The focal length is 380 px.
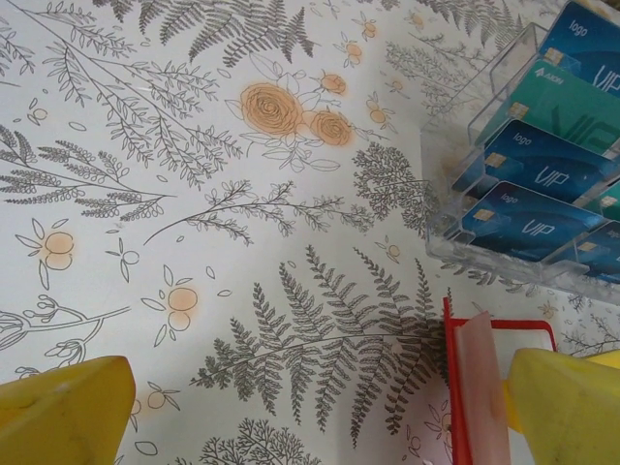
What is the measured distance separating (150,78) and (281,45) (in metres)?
0.096

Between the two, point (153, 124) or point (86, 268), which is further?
point (153, 124)

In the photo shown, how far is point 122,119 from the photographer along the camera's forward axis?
196 mm

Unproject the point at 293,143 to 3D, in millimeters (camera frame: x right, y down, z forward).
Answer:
(-13, -55, 233)

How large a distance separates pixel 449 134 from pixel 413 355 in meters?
0.176

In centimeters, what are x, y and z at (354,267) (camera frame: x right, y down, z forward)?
(2.3, 2.0, 21.7)

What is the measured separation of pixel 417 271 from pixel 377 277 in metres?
0.030

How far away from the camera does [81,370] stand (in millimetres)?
82

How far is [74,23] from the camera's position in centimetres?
20.6

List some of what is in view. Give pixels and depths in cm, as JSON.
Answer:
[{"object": "holder", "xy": [455, 387], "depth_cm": 18.2}]

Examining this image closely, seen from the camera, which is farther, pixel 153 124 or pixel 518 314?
pixel 518 314

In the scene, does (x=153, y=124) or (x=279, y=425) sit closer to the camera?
(x=279, y=425)

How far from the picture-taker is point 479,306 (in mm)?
242

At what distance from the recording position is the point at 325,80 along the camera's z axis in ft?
0.867

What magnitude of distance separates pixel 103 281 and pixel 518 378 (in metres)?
0.161

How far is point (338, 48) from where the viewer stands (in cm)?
28.2

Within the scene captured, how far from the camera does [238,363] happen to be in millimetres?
174

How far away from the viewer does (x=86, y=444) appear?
0.077 metres
